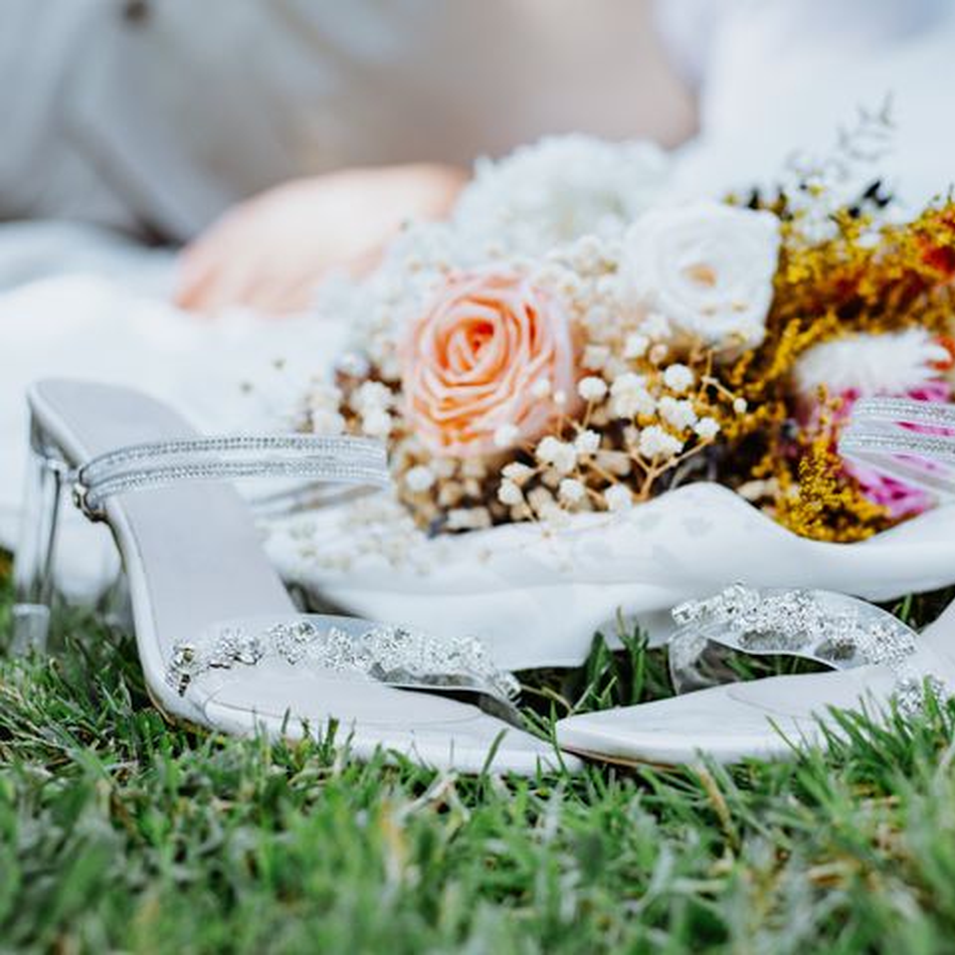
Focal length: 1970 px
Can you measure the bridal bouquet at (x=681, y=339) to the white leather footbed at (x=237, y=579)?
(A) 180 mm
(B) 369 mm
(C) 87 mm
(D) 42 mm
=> A
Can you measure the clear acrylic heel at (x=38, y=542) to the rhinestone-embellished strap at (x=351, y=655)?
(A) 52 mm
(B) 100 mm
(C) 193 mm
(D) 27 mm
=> C
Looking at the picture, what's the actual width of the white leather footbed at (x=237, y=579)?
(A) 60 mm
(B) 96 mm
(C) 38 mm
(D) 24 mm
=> A
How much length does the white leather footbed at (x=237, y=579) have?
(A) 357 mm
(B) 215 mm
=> B
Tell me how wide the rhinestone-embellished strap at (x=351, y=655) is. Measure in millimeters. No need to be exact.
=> 19 mm
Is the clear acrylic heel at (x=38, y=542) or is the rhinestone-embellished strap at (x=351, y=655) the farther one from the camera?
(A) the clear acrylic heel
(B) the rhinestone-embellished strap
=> A
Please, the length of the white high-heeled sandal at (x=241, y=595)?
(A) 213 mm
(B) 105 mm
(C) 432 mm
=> A
